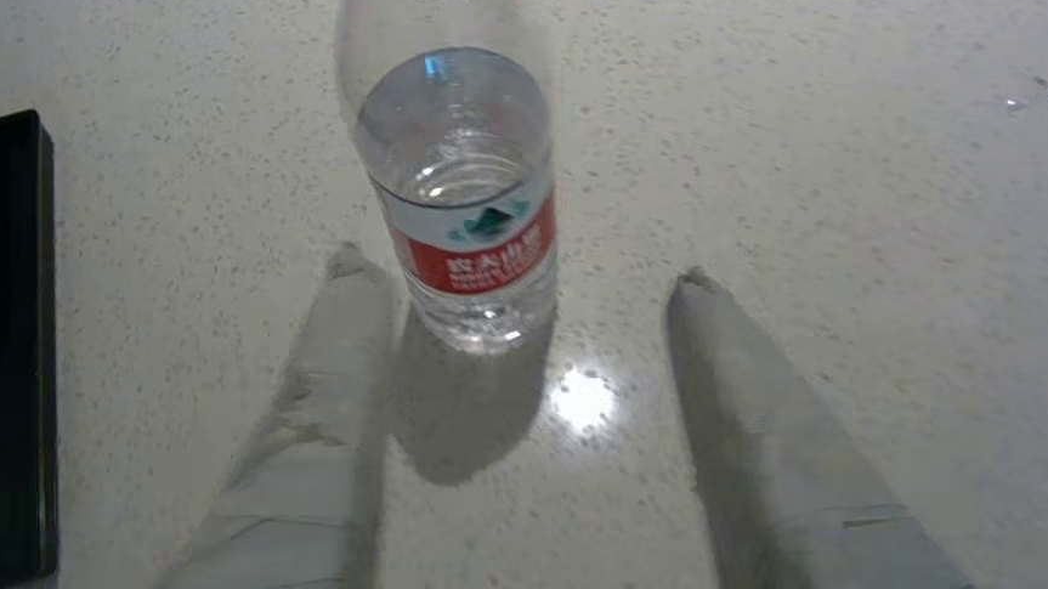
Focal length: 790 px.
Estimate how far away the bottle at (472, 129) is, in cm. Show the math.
Real size ≈ 6.2 cm
Edges: (351, 136), (552, 126)
Size in pixels = sqrt((552 - 351)^2 + (136 - 126)^2) = 201 px
Depth = focal length * real size / size in pixels = 790 * 6.2 / 201 = 24.4 cm
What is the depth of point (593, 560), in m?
0.31
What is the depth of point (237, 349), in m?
0.36
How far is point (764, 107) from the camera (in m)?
0.39
